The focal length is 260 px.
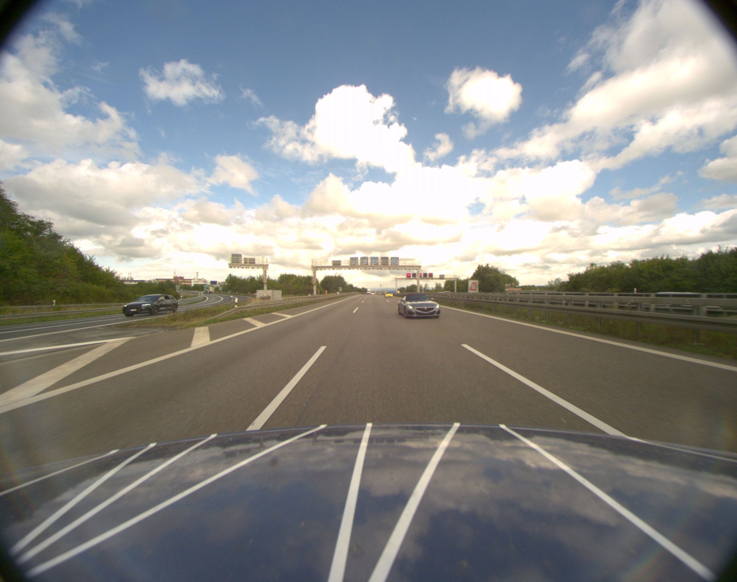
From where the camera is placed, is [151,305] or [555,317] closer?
[555,317]

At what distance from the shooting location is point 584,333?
9.00m

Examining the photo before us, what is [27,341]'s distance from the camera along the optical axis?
10.2 meters

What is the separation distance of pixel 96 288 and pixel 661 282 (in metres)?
109

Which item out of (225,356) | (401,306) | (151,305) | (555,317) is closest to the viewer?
(225,356)

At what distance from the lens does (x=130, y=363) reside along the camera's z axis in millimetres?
6661

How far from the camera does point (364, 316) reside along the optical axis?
661 inches

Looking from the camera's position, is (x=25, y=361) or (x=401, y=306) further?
(x=401, y=306)

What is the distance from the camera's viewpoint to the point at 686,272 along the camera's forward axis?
42587 millimetres

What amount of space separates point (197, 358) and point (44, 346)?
7.46m

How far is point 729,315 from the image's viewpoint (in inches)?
99.1

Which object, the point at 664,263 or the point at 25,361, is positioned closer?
the point at 25,361

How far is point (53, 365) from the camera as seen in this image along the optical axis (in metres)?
6.87

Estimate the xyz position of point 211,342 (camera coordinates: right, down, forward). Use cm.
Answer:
(-571, 173, 930)

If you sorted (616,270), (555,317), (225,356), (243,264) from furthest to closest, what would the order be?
(616,270)
(243,264)
(555,317)
(225,356)

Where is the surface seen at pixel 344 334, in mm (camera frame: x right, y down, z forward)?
(-1003, 1575, 10106)

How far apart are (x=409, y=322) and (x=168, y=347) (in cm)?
1012

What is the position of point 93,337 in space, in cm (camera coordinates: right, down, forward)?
(-1171, 185, 1095)

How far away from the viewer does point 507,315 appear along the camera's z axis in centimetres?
1551

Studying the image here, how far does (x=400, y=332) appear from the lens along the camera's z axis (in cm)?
1028

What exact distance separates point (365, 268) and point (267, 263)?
17140mm

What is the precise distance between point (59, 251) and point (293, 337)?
7492cm

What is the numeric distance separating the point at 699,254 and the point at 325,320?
6455 cm
